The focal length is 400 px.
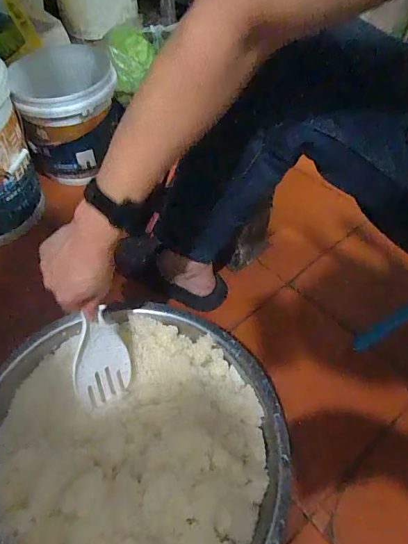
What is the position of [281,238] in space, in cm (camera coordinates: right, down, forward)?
(18.2, -8.1, 97.6)

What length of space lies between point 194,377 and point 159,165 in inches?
14.18

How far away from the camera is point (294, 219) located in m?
0.968

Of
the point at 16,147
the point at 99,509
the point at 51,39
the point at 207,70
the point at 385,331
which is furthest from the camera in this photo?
the point at 51,39

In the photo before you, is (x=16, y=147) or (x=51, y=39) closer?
(x=16, y=147)

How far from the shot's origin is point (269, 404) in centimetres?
59.9

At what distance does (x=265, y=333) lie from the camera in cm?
81.7

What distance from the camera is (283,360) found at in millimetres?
786

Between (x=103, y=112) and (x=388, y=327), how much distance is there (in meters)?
0.774

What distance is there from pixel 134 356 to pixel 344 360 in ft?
1.308

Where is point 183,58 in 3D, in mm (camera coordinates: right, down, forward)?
(-19, -189, 349)

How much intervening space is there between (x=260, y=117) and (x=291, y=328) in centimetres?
46.0

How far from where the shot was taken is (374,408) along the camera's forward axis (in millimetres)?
744

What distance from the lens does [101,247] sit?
1.437 ft

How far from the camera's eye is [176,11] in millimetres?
1312

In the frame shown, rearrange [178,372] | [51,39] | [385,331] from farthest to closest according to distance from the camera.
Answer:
[51,39] → [385,331] → [178,372]

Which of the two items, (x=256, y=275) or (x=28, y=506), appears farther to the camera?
(x=256, y=275)

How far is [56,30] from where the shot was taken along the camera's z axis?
1052mm

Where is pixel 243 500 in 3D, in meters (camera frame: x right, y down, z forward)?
(0.050, 0.303, 0.541)

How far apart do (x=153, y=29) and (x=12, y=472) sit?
3.505ft

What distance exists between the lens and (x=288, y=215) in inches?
37.93

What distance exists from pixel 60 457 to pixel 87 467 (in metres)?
0.045

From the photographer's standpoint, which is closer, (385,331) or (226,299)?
(385,331)
